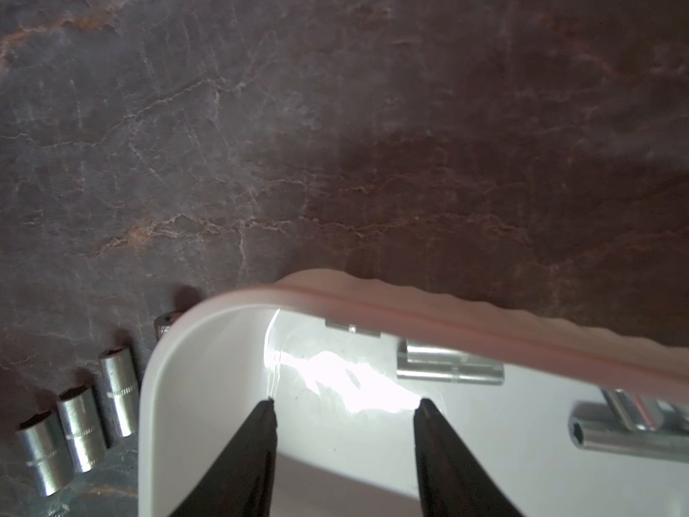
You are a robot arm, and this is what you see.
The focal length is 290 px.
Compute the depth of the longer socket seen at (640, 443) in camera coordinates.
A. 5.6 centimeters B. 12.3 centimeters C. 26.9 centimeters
B. 12.3 centimeters
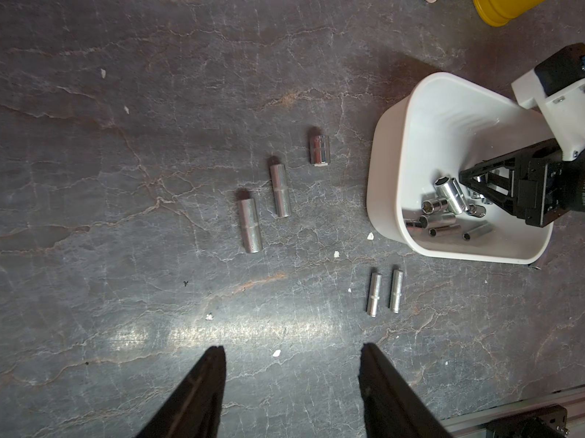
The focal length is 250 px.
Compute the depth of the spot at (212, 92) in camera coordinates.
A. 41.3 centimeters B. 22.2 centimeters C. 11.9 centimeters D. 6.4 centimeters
B. 22.2 centimeters
